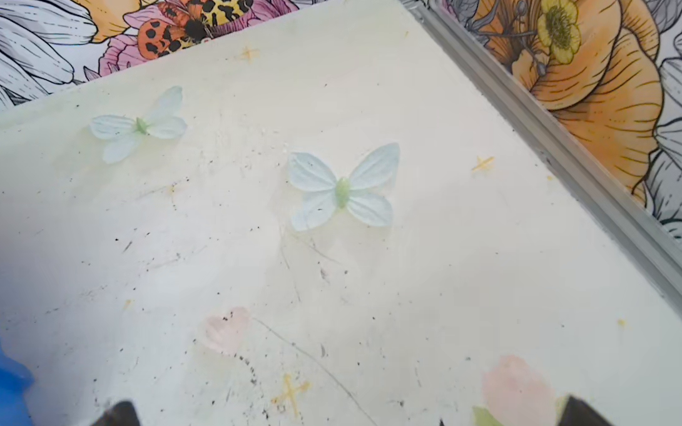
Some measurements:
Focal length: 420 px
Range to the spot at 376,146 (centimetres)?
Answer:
Looks like 39.2 centimetres.
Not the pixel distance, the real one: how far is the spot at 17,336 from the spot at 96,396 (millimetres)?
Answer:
Straight line: 92 millimetres.
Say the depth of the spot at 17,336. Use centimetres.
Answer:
It's roughly 33.5 centimetres from the lens.
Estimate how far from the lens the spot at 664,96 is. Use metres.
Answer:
Close to 0.314 metres.
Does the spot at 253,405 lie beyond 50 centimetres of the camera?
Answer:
no
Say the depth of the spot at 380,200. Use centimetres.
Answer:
It's 35.8 centimetres away.
